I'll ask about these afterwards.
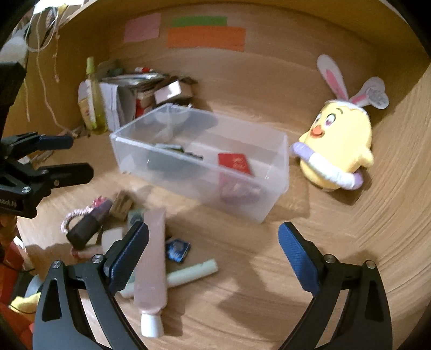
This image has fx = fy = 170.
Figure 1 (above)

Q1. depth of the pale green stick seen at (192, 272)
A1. 5.9 inches

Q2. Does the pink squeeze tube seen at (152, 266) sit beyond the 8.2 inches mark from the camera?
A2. nope

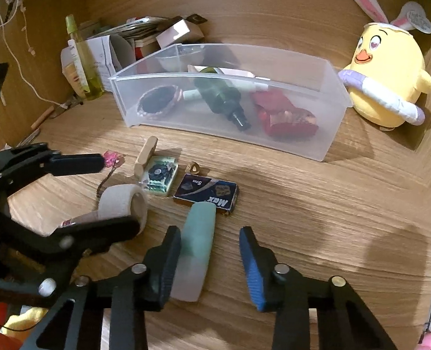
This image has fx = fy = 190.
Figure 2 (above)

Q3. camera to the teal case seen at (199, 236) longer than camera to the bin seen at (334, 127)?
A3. nope

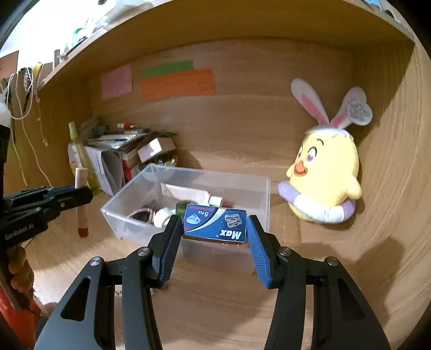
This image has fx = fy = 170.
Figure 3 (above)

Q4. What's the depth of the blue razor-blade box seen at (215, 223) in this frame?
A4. 4.7 inches

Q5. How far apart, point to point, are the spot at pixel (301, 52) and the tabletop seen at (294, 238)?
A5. 14.5 inches

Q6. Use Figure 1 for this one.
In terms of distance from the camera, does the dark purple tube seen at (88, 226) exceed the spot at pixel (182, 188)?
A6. nope

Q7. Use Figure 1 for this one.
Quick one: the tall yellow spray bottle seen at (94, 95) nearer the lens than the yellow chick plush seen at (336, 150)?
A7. nope

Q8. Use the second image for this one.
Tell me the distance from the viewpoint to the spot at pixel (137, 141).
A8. 8.7 inches

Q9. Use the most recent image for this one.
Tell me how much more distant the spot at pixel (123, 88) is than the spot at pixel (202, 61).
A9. 3.2 inches

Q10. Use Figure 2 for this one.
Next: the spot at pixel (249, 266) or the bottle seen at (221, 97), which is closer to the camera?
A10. the spot at pixel (249, 266)

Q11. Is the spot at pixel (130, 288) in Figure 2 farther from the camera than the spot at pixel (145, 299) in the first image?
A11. nope

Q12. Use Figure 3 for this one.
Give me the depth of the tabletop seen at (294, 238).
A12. 10.1 inches

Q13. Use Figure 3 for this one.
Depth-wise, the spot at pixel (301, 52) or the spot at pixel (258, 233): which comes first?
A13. the spot at pixel (258, 233)

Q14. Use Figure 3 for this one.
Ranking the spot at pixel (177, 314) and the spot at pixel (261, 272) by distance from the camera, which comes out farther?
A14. the spot at pixel (177, 314)

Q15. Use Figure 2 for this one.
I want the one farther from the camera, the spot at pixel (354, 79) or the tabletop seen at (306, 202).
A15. the spot at pixel (354, 79)

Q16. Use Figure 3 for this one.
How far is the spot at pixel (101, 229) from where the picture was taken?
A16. 11.4 inches

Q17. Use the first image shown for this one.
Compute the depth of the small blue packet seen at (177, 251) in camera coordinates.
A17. 6.8 inches

